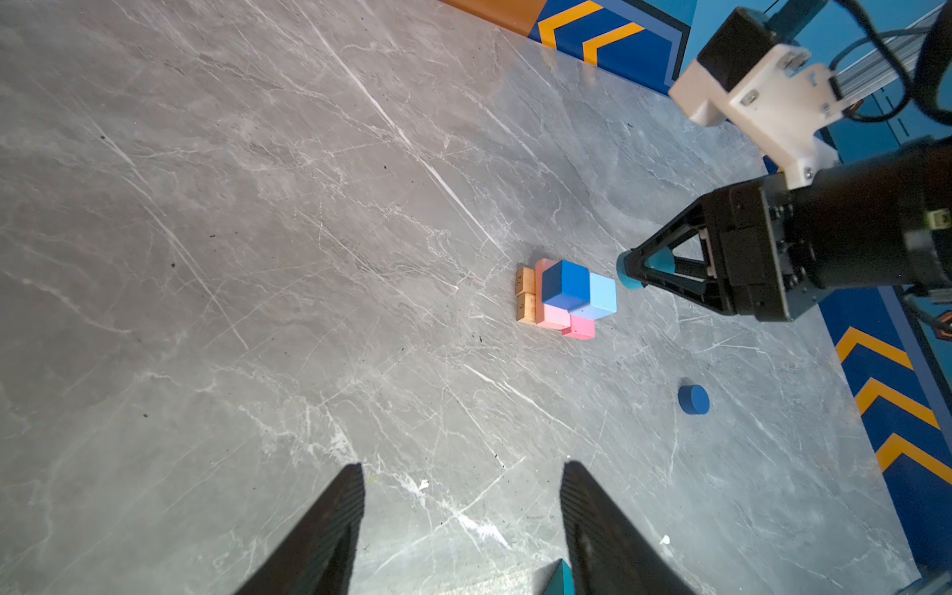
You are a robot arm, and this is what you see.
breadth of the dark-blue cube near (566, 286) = 41 millimetres
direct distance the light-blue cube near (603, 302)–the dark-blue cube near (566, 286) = 39 millimetres
